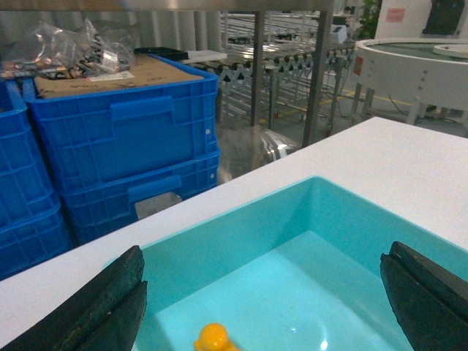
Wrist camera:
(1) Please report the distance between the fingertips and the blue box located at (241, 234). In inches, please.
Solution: 11.3 inches.
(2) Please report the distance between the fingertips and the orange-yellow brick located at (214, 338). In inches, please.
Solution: 8.1 inches.
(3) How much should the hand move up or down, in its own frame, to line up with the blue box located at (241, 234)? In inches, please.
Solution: 7.2 inches down.
